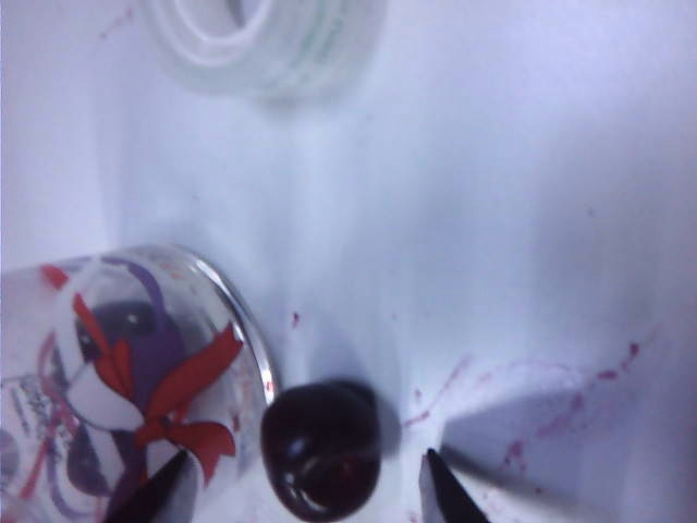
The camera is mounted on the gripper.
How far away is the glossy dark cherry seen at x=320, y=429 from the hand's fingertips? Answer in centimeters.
0.5 centimeters

